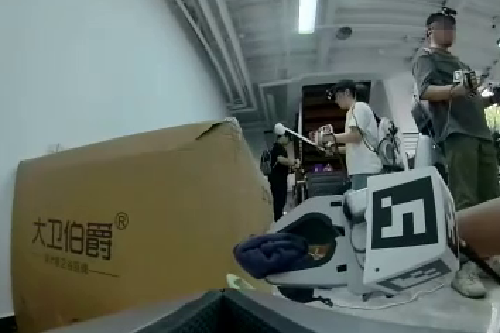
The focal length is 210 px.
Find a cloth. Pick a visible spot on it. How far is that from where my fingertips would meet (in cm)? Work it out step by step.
Where the fingertips would meet: at (238, 283), depth ≈ 11.0 cm
Cloth: at (281, 247), depth ≈ 22.4 cm
Forward = object depth - fingertip depth = 22.4 - 11.0 = 11.4 cm
Right of the fingertips ≈ 5.5 cm
Down from the fingertips ≈ 1.4 cm
Total distance = √(forward² + right² + down²) = √(11.4² + 5.5² + 1.4²) = 12.7 cm
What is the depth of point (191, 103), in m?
2.10
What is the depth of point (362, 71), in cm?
261.5
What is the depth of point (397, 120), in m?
2.63
